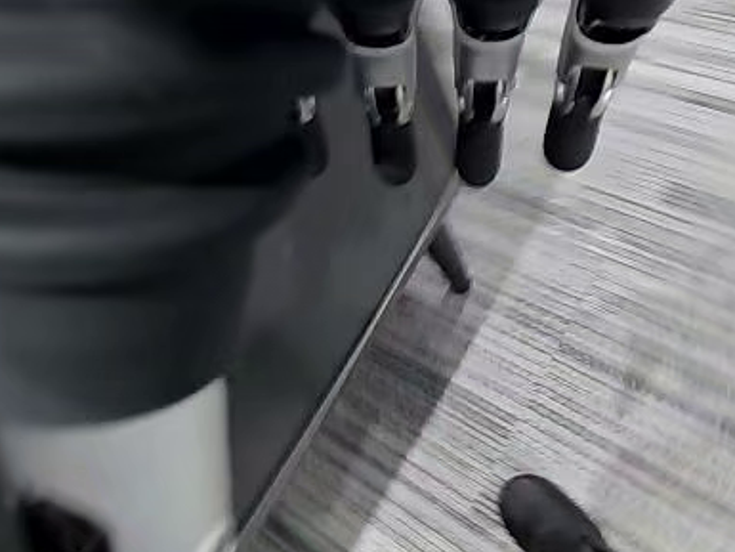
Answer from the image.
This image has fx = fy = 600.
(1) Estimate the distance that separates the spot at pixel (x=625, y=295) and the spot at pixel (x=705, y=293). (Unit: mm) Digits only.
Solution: 77
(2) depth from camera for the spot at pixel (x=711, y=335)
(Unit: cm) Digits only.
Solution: 56.4
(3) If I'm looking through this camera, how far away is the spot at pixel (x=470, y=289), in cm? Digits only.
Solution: 67.4
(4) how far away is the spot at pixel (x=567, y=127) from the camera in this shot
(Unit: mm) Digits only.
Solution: 157
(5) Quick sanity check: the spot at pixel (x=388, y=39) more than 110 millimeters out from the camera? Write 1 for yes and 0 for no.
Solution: 1
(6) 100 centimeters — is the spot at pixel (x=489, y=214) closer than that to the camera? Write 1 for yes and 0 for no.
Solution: 1
